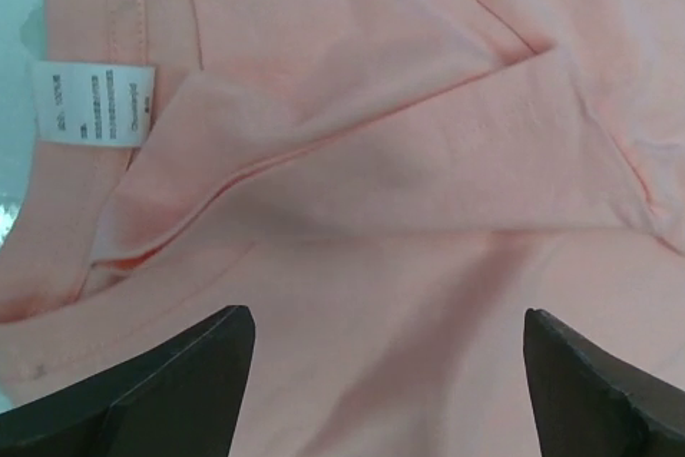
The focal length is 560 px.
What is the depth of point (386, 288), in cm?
22.1
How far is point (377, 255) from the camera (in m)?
0.218
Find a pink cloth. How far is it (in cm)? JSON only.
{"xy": [460, 103], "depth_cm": 21.7}
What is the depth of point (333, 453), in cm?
22.9
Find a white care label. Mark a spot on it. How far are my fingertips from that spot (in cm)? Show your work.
Where the fingertips would meet: at (386, 322), depth ≈ 14.8 cm
White care label: at (90, 103), depth ≈ 17.6 cm
Forward = object depth − fingertip depth = 17.6 − 14.8 = 2.8 cm
Right of the fingertips ≈ -9.6 cm
Down from the fingertips ≈ -6.4 cm
Distance = √(forward² + right² + down²) = √(2.8² + (-9.6)² + (-6.4)²) = 11.9 cm
